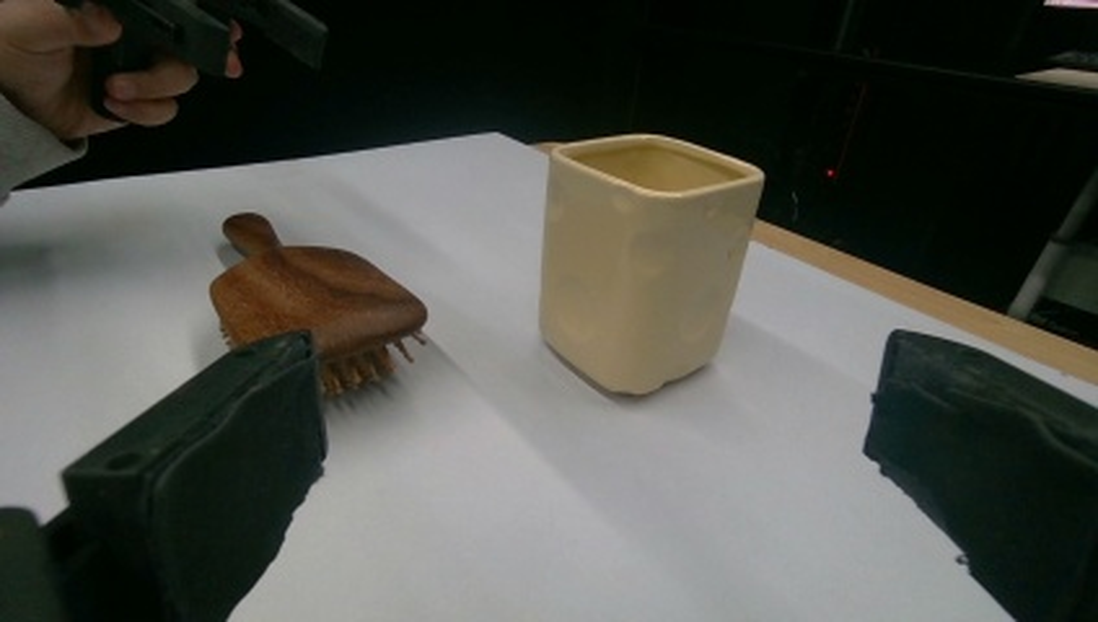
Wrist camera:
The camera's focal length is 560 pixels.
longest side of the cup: 0.138 m.
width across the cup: 0.095 m.
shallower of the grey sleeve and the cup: The cup.
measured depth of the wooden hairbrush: 0.265 m.
